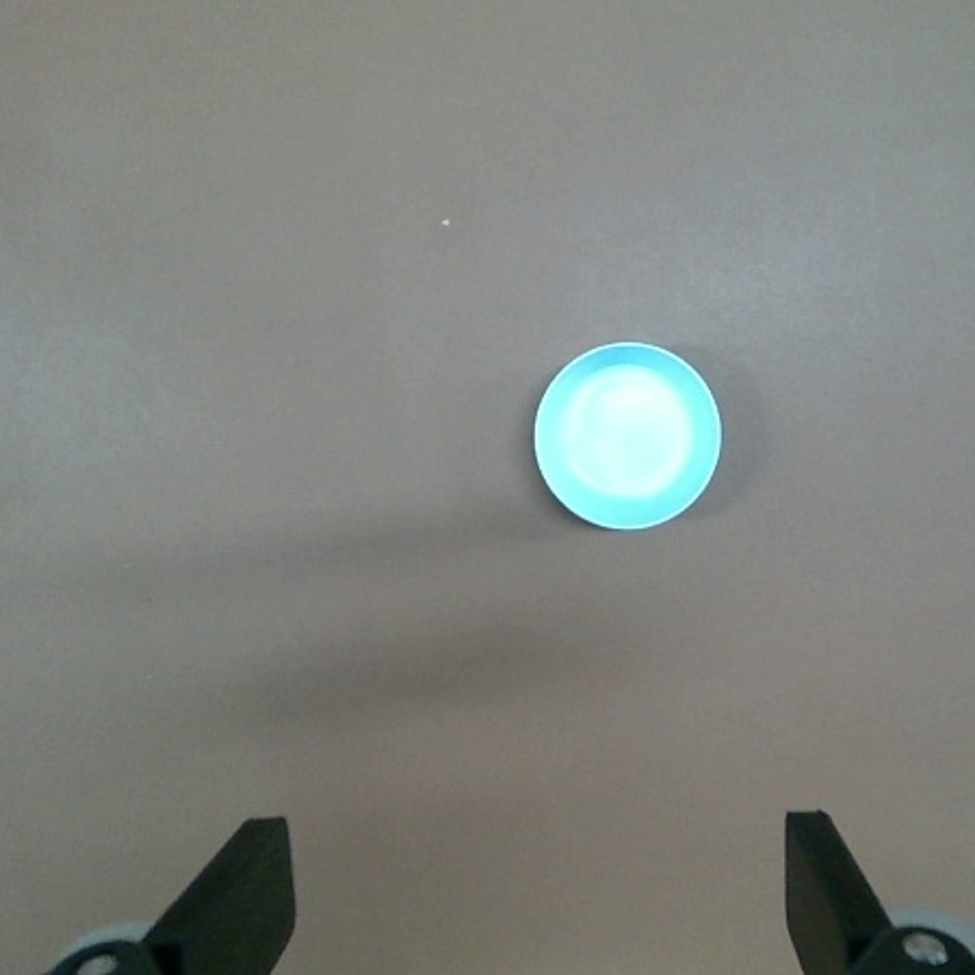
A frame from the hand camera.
**Quick one: lateral offset from the jaws to the blue bowl near column 625, row 438 in millimetres? A rough figure will do.**
right 35 millimetres

**remaining end effector advance to the blue bowl near column 625, row 438 in millimetres? A rough figure will do.**
423 millimetres

